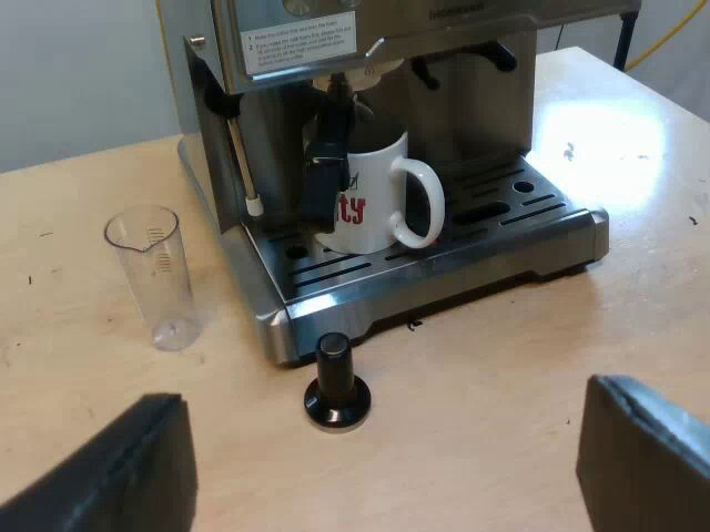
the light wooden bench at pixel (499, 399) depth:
51 centimetres
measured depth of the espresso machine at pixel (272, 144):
54 centimetres
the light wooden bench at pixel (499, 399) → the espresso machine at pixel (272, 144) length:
27 centimetres
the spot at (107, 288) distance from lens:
60 centimetres
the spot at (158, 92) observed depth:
119 centimetres
